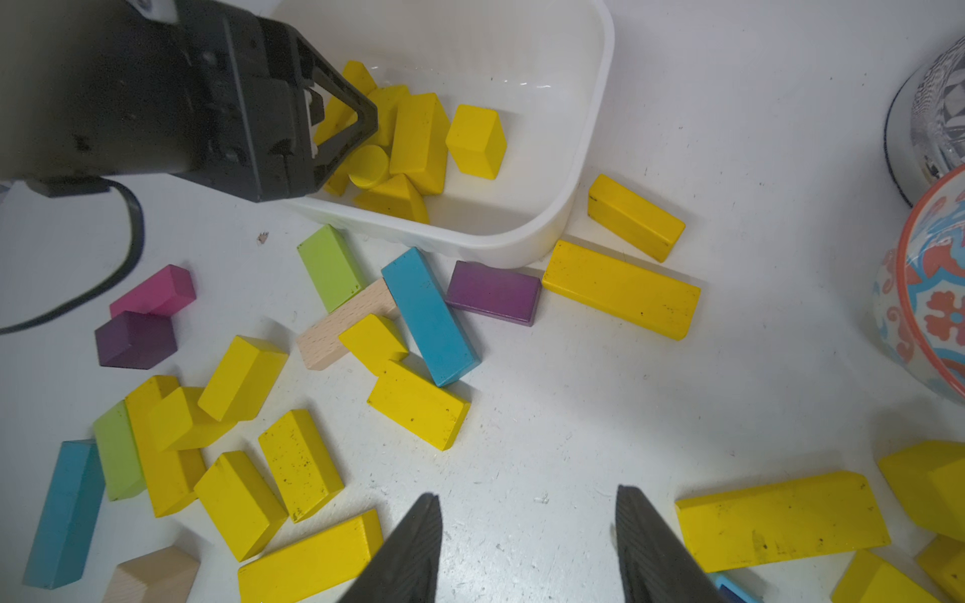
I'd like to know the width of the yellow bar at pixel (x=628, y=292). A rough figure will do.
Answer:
3 centimetres
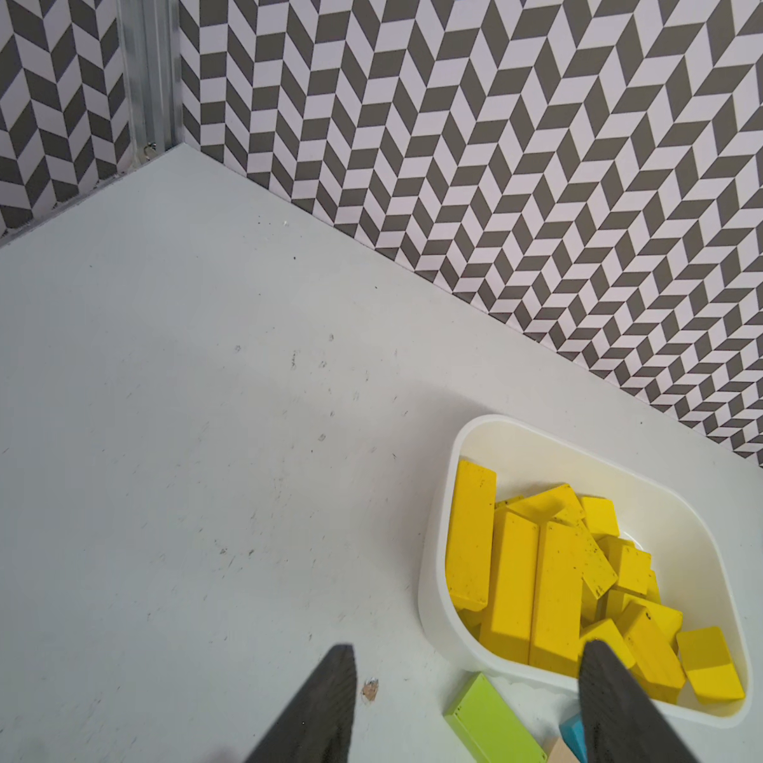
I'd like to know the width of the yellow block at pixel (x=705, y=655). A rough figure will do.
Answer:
3 centimetres
